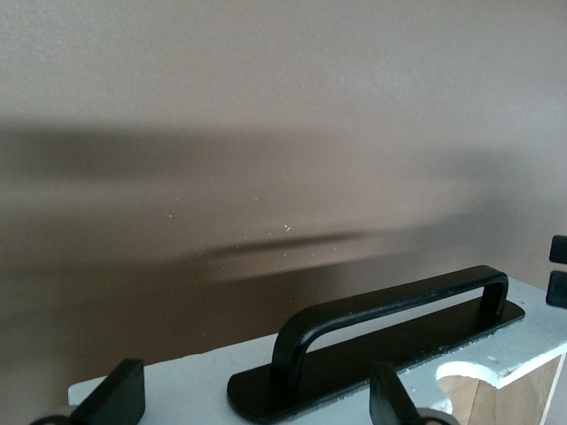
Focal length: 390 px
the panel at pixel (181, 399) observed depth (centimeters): 16.4
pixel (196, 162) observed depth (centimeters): 26.1
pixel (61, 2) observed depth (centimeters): 19.7
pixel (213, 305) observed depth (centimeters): 31.1
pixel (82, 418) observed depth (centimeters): 11.1
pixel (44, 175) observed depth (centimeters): 21.5
